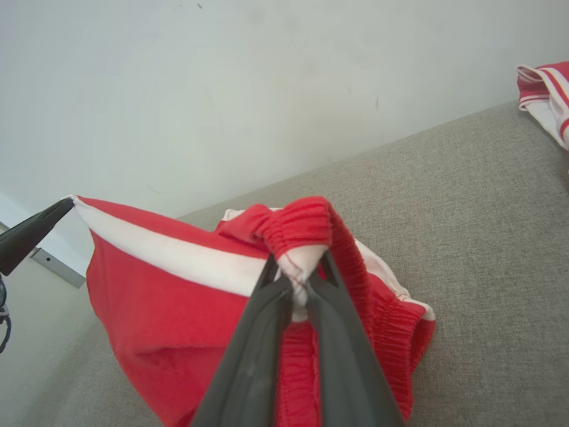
Q1. distance from camera to pixel (501, 170)? (in millimeters) Answer in JSON.
A1. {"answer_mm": 199}

Q2. distance from camera to pixel (206, 189)? (in millimeters) Answer in JSON.
A2. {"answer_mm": 665}

Q3. distance from camera to pixel (172, 26)? (in millimeters) Answer in JSON.
A3. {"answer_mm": 468}

Q4. distance from camera to pixel (54, 49)? (in millimeters) Answer in JSON.
A4. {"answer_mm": 553}

Q5. distance from camera to pixel (480, 277)? (in millimeters) Answer in JSON.
A5. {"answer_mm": 150}

Q6. distance from camera to pixel (92, 105)? (in millimeters) Answer in JSON.
A6. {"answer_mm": 609}

Q7. I need the actual distance from pixel (133, 37) to pixel (206, 189), not the on-screen one. (in millimeters) Answer in JSON.
A7. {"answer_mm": 291}

Q8. depth of pixel (133, 37)
(in millimeters) Answer in JSON.
A8. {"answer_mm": 497}

